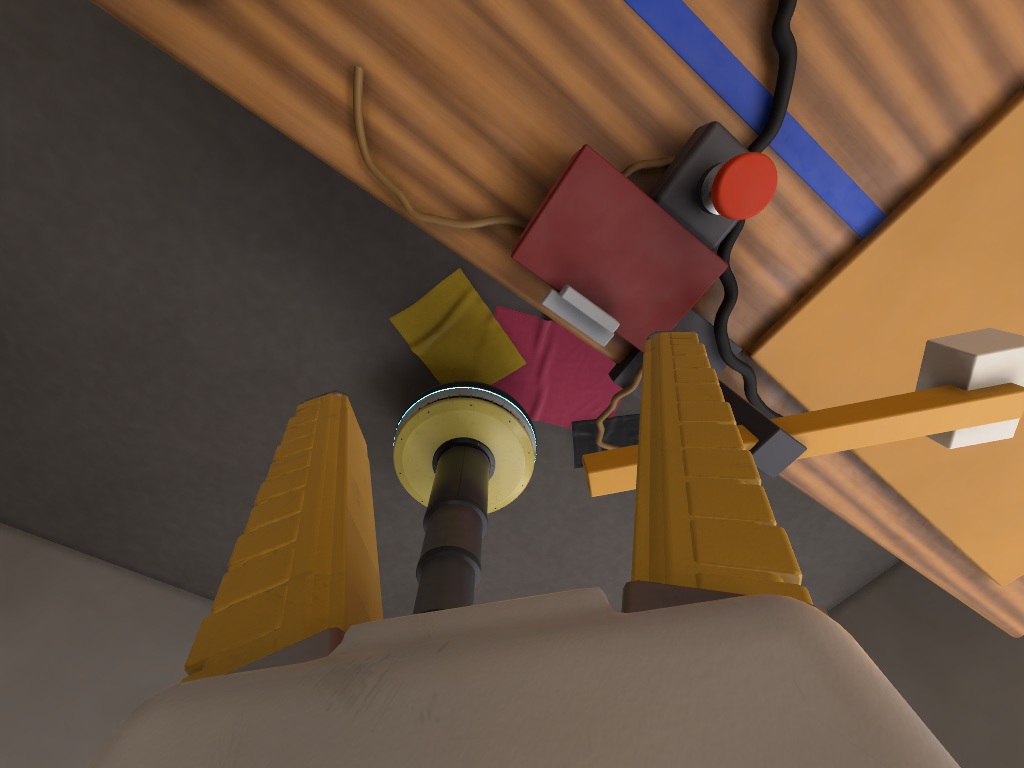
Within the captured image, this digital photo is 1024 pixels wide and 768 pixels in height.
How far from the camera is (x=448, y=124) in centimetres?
45.1

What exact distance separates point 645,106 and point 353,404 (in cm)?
130.2

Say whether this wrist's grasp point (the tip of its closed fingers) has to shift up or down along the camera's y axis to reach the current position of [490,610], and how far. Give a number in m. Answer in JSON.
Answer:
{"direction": "down", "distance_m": 0.028}

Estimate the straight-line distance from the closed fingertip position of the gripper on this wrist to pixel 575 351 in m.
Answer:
1.247

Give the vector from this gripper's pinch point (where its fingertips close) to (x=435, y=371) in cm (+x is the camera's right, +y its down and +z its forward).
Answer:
(-26.5, -4.7, 123.5)

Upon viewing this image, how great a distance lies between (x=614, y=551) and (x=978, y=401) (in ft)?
5.319

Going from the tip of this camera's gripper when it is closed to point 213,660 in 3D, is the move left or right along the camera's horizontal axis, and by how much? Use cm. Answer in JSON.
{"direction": "left", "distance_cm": 4.1}

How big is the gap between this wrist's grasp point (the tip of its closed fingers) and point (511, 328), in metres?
1.197

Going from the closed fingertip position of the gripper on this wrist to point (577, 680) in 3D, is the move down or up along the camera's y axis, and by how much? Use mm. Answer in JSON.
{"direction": "down", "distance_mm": 27}

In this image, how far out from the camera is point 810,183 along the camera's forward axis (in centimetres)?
48.4

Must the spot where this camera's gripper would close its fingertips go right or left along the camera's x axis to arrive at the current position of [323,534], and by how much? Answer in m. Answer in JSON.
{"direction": "left", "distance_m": 0.035}

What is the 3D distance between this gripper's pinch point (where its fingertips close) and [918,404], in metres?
0.415

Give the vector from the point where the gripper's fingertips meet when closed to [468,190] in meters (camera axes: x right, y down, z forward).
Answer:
(-0.047, -0.237, 0.310)

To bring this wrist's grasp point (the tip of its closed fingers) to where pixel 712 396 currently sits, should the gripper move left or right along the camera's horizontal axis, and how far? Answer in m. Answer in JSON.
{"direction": "right", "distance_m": 0.058}

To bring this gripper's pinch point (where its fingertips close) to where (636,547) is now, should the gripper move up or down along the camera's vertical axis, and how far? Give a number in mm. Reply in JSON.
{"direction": "down", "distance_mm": 25}

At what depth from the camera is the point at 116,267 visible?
1.238 meters

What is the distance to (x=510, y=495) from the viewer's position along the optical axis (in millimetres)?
1306

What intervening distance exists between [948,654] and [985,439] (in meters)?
2.050

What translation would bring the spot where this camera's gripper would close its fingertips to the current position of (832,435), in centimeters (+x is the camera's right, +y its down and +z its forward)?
(29.4, 4.3, 18.8)

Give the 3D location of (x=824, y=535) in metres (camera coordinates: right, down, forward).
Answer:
(1.407, 0.682, 1.785)
